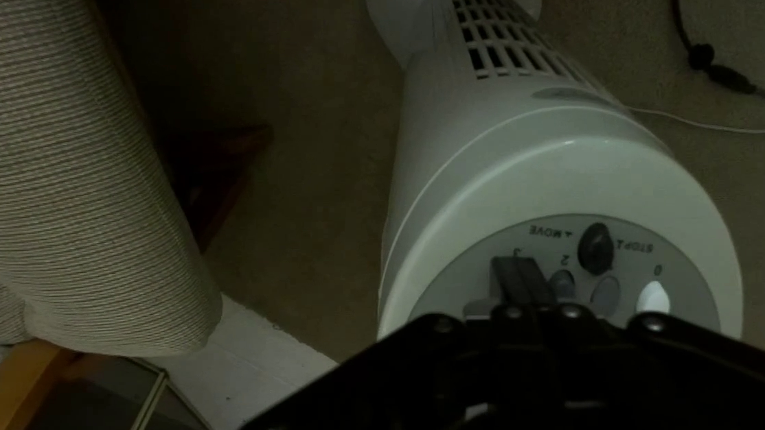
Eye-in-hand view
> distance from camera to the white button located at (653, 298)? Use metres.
approximately 0.184 m
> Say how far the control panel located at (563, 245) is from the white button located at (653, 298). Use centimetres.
approximately 4.1 cm
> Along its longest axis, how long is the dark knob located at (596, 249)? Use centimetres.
approximately 1.9 cm
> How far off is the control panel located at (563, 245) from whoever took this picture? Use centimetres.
approximately 17.6 cm
